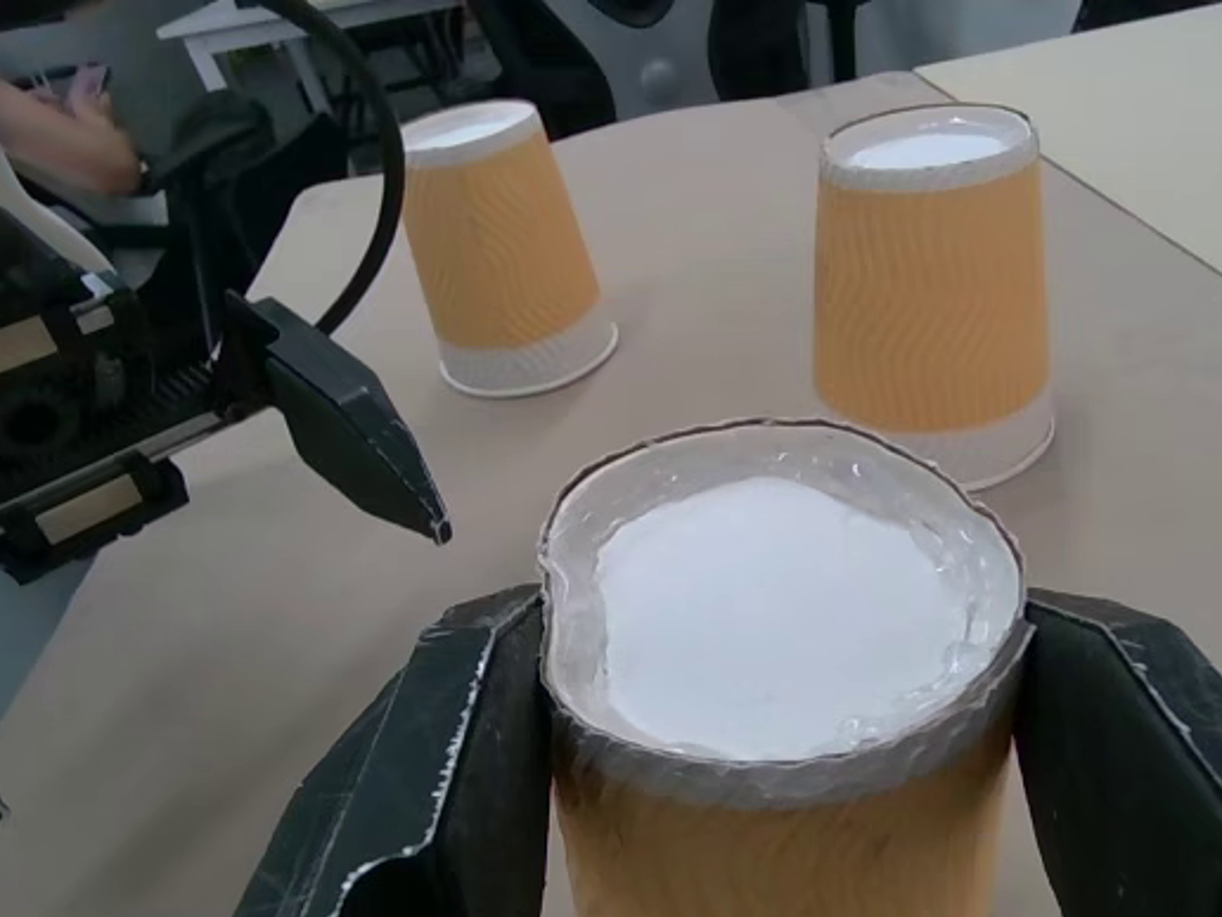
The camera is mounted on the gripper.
I need the width of the cup located at [522, 325]. Answer in centimetres. Write numbers in words.
six centimetres
I'd like the distance from the camera to the cup located at [522, 325]. Answer in centimetres. Write numbers in words.
thirty-four centimetres
What would a ruler say the cup located at [522, 325] is, lengthwise? Answer in centimetres. Write numbers in words.
ten centimetres
